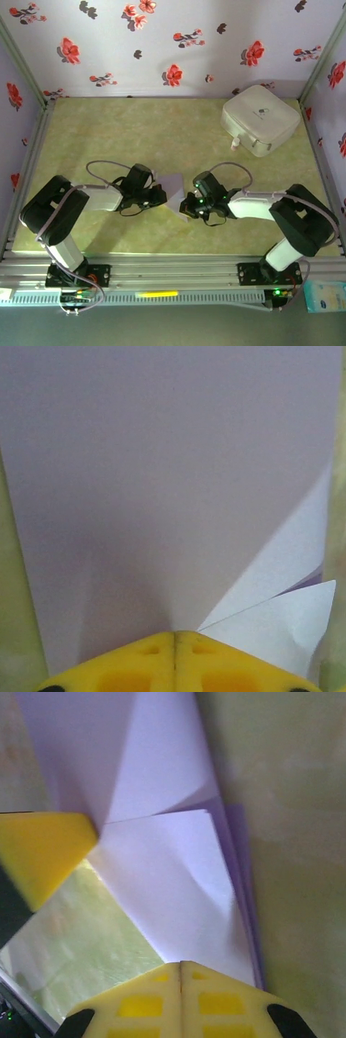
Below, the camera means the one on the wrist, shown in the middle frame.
How far off is the paper at 161,460 from the hand's fingertips (centimetres)? Round it. Tell me briefly. 4 centimeters from the fingertips.
